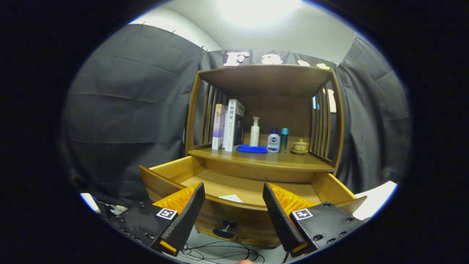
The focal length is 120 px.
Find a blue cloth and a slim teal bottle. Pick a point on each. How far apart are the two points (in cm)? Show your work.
Blue cloth: pixel (244, 149), depth ~ 54.1 cm
Slim teal bottle: pixel (284, 138), depth ~ 56.1 cm
Offset in the image plane ~ 20.4 cm
Depth offset = 56.1 - 54.1 = 2.0 cm
Total distance = sqrt(offset in the image plane**2 + depth offset**2) = sqrt(20.4**2 + 2.0**2) = 20.5 cm
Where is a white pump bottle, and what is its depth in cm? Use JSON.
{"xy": [254, 128], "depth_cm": 59.7}
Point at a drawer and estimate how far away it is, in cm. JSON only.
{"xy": [225, 212], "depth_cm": 16.5}
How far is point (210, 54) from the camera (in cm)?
120.7
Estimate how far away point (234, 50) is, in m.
1.315
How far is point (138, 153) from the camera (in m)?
0.673
